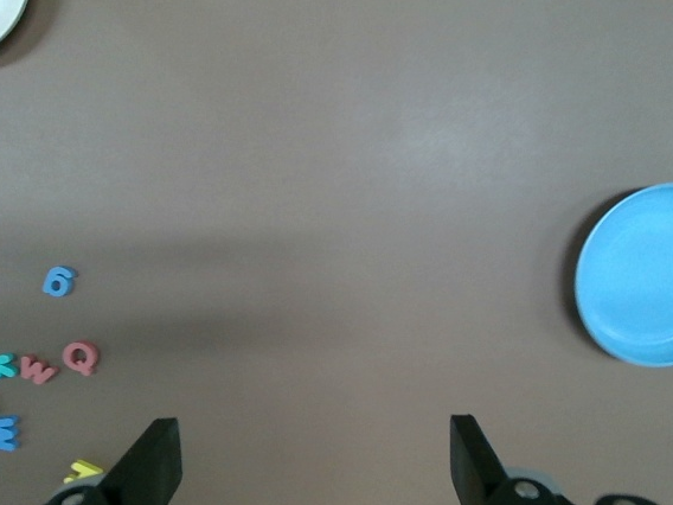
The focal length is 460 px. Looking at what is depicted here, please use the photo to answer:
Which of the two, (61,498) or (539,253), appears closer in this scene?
(61,498)

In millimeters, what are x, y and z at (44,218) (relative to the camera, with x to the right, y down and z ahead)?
(-304, -35, 480)

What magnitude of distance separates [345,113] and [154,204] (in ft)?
0.718

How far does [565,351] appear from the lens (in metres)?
0.507

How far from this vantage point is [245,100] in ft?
1.529

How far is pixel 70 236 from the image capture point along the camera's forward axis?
483 millimetres

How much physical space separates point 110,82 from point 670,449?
0.742 m

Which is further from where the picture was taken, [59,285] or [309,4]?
[59,285]

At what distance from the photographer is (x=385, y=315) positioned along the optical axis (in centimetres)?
49.9

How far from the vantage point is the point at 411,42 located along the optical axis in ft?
1.508

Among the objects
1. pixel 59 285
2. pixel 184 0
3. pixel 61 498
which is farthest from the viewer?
pixel 59 285

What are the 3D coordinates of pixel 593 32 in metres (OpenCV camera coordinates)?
(0.262, -0.225, 0.460)

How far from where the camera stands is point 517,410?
51.7 cm

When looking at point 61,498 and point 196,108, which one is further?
point 196,108

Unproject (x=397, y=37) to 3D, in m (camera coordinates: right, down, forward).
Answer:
(0.061, -0.216, 0.459)

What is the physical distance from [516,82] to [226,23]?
11.73 inches

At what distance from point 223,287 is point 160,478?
1.208 ft

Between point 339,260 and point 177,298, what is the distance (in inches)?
7.03

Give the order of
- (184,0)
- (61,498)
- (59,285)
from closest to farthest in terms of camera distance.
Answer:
(61,498), (184,0), (59,285)

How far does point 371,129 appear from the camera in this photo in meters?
0.471

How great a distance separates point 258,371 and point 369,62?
34.7cm

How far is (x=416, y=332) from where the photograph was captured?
1.648ft

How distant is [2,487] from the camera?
52.3 centimetres
